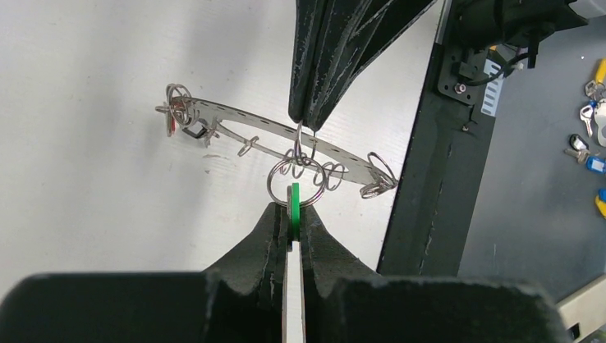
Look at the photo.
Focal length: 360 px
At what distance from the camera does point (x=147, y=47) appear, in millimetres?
340
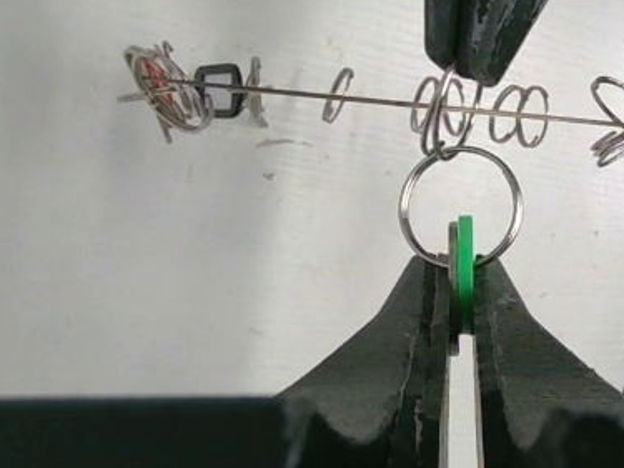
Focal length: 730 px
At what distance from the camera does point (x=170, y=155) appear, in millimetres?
358
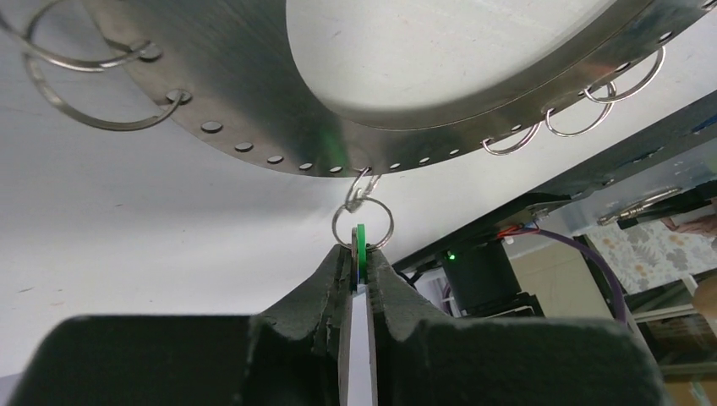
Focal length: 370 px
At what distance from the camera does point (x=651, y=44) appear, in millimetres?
108
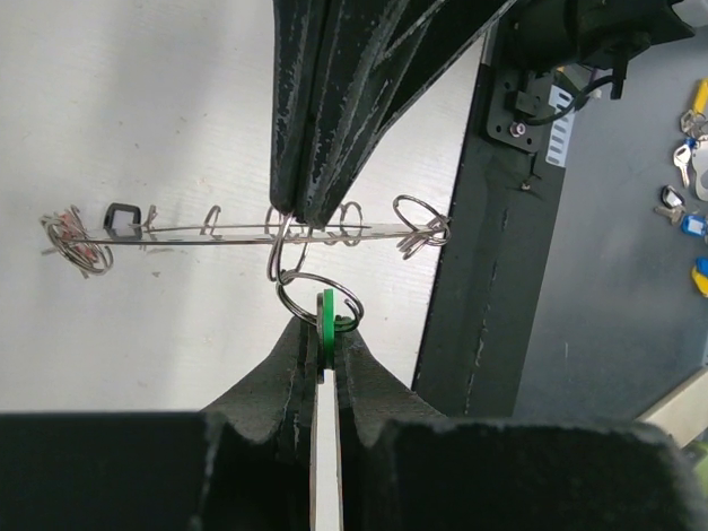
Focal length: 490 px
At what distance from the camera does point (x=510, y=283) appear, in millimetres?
488
